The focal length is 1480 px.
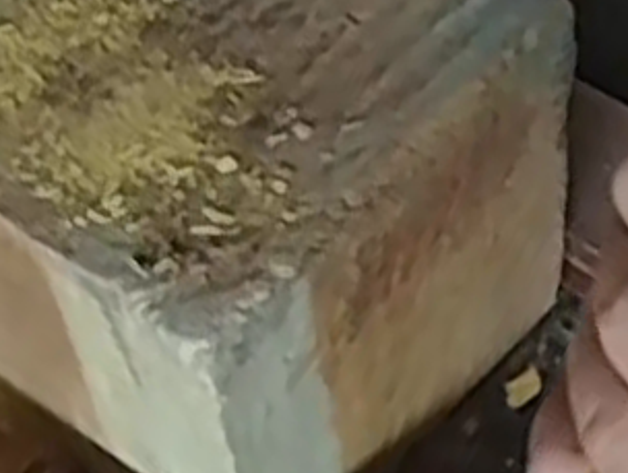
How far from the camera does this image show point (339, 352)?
44.8 cm

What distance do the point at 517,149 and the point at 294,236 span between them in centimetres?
10.3

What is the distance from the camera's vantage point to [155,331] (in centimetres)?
40.6

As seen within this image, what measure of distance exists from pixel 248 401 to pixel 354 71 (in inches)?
4.13

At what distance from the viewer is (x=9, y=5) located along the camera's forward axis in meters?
0.487

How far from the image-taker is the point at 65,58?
0.468 m

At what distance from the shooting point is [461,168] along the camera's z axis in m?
0.453

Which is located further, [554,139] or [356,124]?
[554,139]

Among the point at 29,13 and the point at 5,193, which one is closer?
the point at 5,193

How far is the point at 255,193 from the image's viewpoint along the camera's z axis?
0.422 metres

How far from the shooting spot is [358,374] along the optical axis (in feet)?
1.530

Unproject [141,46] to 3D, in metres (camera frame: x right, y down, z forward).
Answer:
(-0.054, -0.059, 0.466)

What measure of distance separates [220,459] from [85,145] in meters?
0.100

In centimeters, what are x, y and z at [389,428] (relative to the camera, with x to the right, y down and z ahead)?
(2.6, 6.5, 50.1)

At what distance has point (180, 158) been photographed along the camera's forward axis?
17.08 inches

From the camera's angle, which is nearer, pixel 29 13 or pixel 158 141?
pixel 158 141

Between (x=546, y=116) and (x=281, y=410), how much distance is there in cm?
13.2

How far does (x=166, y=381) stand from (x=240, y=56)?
0.103 meters

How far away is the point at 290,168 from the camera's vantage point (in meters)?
0.425

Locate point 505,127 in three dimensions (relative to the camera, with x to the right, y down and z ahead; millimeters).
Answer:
(60, -35, 464)

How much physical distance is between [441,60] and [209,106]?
0.071 metres
